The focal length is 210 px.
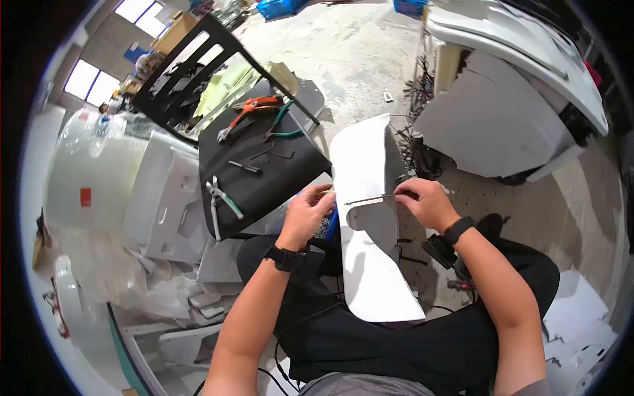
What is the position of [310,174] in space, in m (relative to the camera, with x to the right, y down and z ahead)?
(-0.049, -0.079, 0.470)

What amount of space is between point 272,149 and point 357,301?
0.42 m

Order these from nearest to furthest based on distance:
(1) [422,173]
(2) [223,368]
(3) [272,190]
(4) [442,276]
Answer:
1. (2) [223,368]
2. (3) [272,190]
3. (4) [442,276]
4. (1) [422,173]

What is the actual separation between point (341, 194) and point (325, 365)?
37.6 centimetres

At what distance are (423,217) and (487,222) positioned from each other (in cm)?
53.3

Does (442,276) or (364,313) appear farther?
(442,276)

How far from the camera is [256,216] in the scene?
0.48m

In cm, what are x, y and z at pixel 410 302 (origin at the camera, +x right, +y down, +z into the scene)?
(16.0, 18.8, 35.9)

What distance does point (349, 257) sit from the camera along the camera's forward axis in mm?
423

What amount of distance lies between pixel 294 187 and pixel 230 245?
38.3 cm

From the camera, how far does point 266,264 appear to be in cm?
30.2

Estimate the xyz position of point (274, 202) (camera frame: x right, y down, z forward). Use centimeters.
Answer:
(-13.6, -1.4, 47.1)

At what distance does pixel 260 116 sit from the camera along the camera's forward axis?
1.709 ft

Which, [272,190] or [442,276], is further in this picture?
[442,276]

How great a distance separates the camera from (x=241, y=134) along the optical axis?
1.768 ft

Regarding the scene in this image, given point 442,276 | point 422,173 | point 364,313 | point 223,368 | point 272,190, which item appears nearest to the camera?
point 223,368

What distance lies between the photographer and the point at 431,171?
778 millimetres

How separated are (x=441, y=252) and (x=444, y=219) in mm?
63

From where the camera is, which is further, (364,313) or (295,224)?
(364,313)

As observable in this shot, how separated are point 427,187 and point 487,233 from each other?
536mm

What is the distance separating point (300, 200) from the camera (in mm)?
345

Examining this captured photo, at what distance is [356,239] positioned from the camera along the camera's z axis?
0.43 m

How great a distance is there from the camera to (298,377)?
0.33 m
